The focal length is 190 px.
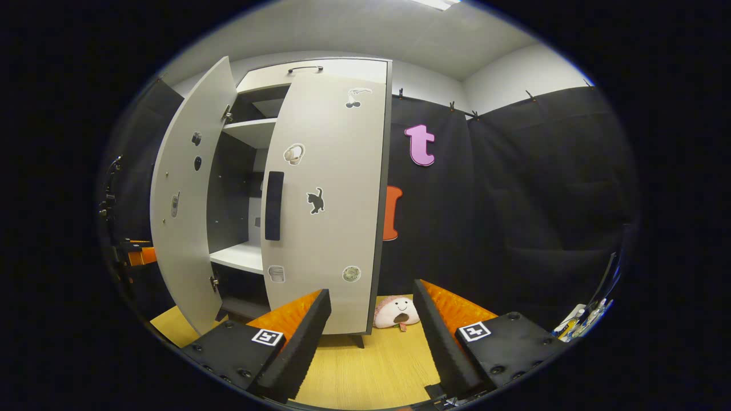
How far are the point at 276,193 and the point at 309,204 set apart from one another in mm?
81

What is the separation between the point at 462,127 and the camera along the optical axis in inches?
40.57

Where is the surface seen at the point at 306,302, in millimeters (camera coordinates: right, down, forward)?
(-46, 79, 116)

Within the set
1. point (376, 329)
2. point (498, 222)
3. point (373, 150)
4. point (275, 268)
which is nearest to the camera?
point (275, 268)

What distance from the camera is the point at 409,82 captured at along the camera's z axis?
1056 mm

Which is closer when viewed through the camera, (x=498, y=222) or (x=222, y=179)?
(x=222, y=179)

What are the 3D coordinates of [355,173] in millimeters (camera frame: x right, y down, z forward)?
(-27, -99, 424)

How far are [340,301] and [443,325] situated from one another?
1.337 ft

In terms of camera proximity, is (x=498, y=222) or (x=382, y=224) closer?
(x=382, y=224)

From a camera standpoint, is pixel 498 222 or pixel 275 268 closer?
pixel 275 268

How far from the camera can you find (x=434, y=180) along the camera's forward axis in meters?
1.000

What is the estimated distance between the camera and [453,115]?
104.0 centimetres

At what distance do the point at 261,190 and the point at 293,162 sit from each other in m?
0.417

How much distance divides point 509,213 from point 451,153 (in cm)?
55.3

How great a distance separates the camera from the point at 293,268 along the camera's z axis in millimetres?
387

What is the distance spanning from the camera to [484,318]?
70mm

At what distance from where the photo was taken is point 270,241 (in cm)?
37.6

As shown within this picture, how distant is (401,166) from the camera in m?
0.981

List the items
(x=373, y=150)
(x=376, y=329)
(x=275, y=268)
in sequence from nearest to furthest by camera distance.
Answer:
1. (x=275, y=268)
2. (x=373, y=150)
3. (x=376, y=329)

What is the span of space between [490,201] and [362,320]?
1.000 metres

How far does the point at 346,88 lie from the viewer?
41.4 cm

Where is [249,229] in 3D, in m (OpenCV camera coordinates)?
(-0.512, 0.098, 0.670)

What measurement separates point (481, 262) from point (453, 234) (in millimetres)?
284
